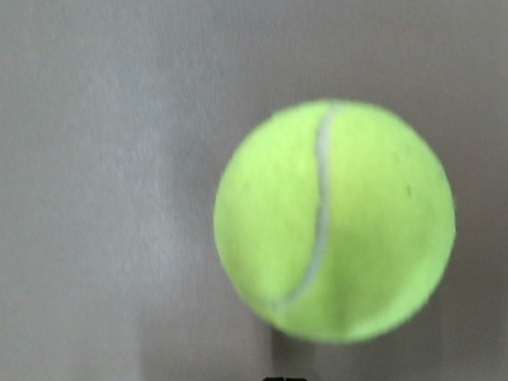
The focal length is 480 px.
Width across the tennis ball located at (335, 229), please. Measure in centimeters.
6.5 cm
